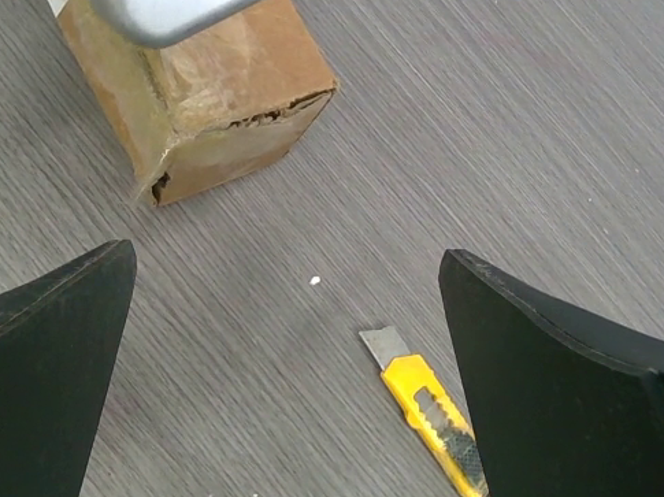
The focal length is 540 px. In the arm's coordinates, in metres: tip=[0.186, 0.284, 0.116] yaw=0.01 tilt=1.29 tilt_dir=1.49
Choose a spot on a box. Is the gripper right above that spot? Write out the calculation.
Box: pixel (204, 110)
Going straight down, the gripper lands at: (214, 323)
Gap right in the picture ≈ -0.022 m
Gap up in the picture ≈ 0.058 m
Picture right, in the arm's axes = (cos(yaw), sin(yaw)) = (cos(0.01), sin(0.01)) = (1.000, 0.010)
Picture up, in the arm's axes = (-sin(yaw), cos(yaw)) = (-0.010, 1.000)
Move = gap right × picture right + gap up × picture up = -0.022 × (1.000, 0.010) + 0.058 × (-0.010, 1.000) = (-0.023, 0.058) m
New position = tip + move = (0.186, 0.284) + (-0.023, 0.058) = (0.163, 0.342) m
Length of the move = √((-0.023)² + 0.058²) = 0.062 m
Lined up (within 0.02 m)? 0.062 ≥ 0.02, so no
